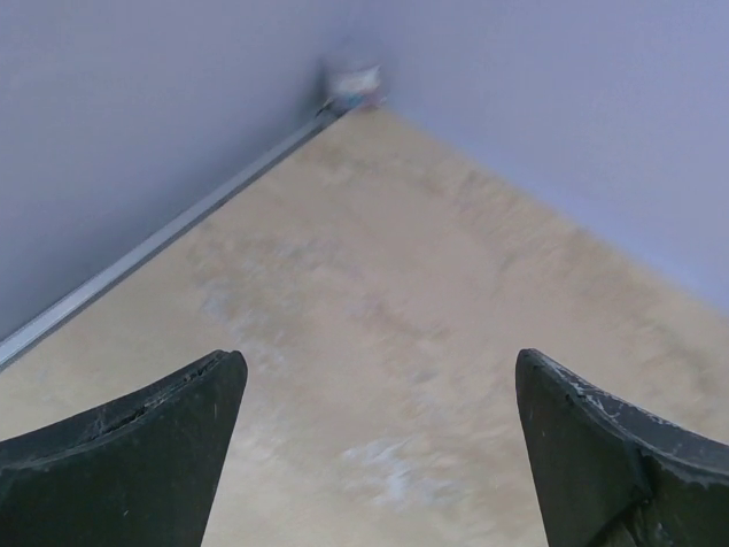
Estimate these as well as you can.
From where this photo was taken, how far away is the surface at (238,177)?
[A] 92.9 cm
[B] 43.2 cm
B
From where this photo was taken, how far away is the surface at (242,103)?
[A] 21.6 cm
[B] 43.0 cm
B
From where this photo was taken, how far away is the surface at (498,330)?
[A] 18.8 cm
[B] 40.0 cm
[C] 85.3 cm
B
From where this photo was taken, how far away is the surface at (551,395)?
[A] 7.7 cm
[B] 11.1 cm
B
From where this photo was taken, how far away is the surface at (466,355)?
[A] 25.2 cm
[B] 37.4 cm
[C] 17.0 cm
B
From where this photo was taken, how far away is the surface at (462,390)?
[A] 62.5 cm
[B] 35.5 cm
B
